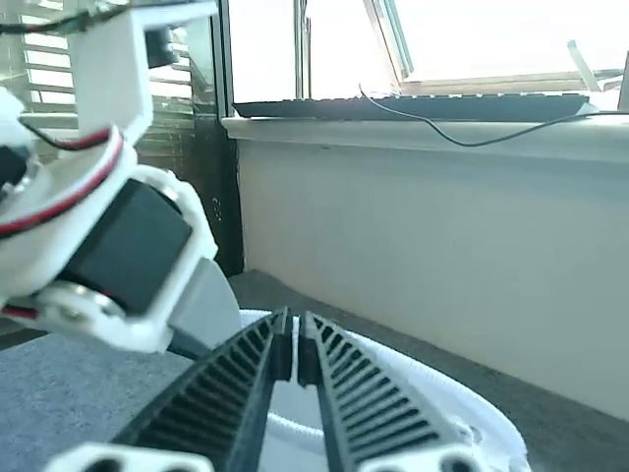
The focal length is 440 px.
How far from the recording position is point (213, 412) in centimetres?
8.6

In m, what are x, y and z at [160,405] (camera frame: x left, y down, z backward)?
(0.031, 0.032, -0.084)

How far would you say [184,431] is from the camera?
0.08m

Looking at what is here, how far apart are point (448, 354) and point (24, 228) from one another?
0.50 m

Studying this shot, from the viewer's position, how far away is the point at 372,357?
10.4 cm

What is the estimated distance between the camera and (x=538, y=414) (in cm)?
42.5

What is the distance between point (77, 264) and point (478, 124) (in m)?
0.35

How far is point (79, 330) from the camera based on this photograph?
0.11 metres

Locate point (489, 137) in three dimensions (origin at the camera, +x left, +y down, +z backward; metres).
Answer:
(-0.139, -0.084, -0.377)

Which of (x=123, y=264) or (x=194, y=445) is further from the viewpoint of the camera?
(x=123, y=264)

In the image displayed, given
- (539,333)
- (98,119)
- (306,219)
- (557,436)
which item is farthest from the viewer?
(306,219)

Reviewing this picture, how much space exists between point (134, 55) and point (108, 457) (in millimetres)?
99

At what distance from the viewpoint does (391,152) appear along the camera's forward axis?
0.50 m

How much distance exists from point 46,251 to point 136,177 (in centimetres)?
2.9

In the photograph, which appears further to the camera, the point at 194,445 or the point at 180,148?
the point at 180,148

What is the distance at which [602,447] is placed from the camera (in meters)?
0.38

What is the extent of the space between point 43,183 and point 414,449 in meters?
0.10

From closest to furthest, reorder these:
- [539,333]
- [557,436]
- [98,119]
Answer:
[98,119] → [557,436] → [539,333]

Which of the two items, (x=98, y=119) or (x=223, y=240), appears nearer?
(x=98, y=119)

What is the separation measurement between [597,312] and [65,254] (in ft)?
1.43

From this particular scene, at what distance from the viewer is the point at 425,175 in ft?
1.57

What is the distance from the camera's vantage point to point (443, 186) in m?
0.47

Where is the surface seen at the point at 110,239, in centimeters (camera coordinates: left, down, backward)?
(5.3, 0.1, -11.0)
